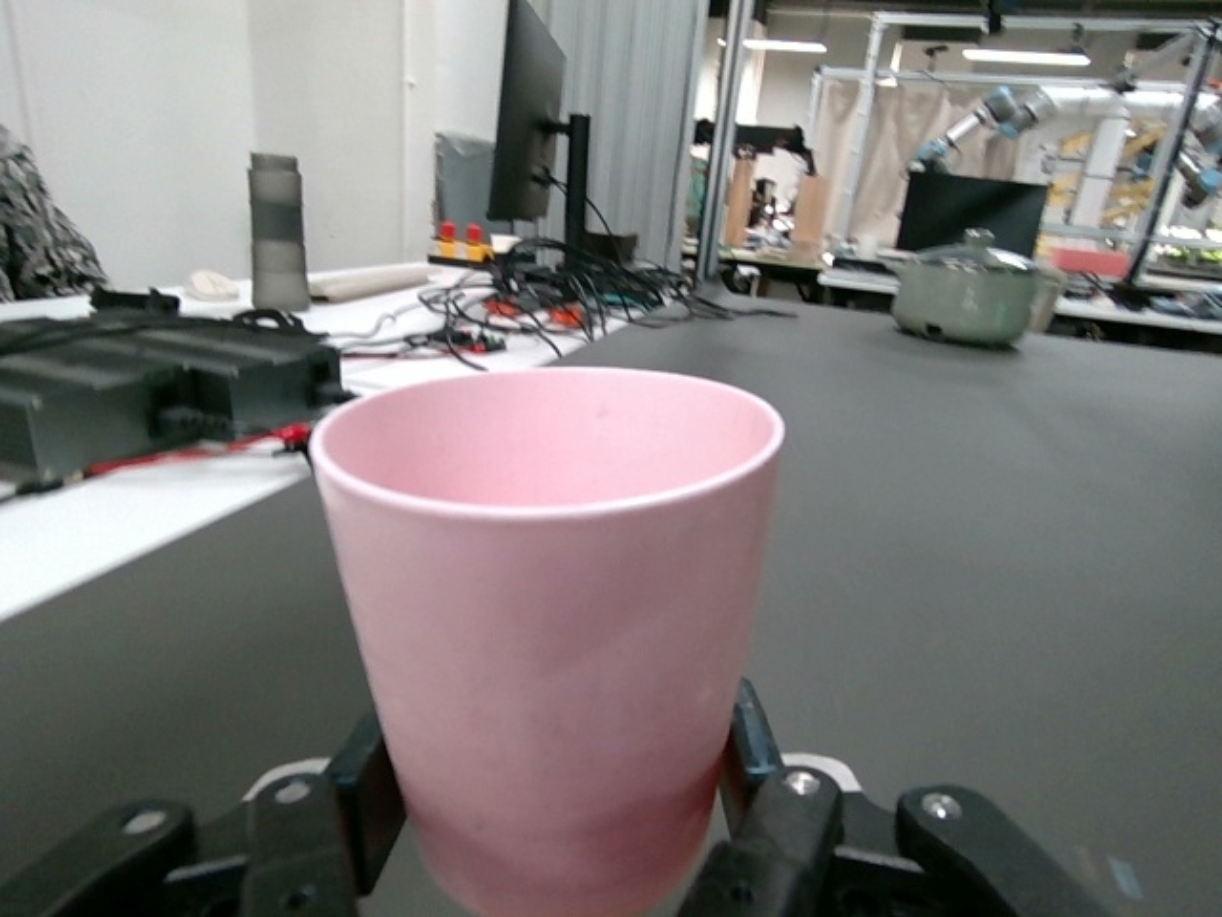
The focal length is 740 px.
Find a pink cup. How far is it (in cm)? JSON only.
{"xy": [548, 533], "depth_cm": 8.4}
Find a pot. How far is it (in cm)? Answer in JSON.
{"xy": [974, 291], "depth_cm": 127.2}
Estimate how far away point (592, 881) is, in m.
0.114
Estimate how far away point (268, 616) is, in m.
0.334
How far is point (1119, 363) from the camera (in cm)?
127.5
